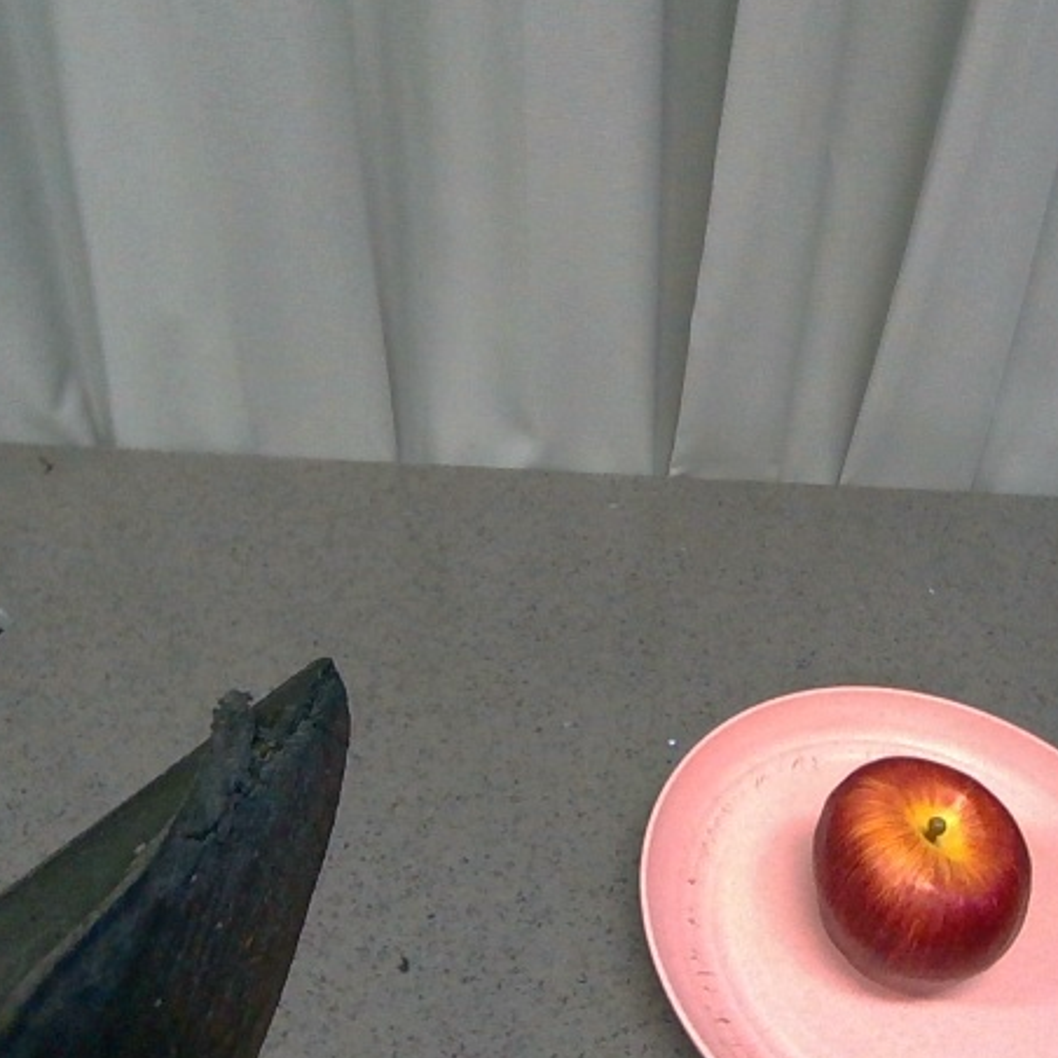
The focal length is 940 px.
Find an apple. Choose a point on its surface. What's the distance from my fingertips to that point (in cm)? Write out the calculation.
Where the fingertips would meet: at (736, 695), depth ≈ 10.2 cm
Apple: at (921, 862), depth ≈ 33.4 cm
Forward = object depth − fingertip depth = 33.4 − 10.2 = 23.2 cm
Right of the fingertips ≈ 9.0 cm
Down from the fingertips ≈ 10.3 cm
Distance = √(forward² + right² + down²) = √(23.2² + 9.0² + 10.3²) = 26.9 cm
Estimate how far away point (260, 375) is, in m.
0.66
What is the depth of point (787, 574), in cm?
60.5
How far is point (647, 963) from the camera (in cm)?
37.5
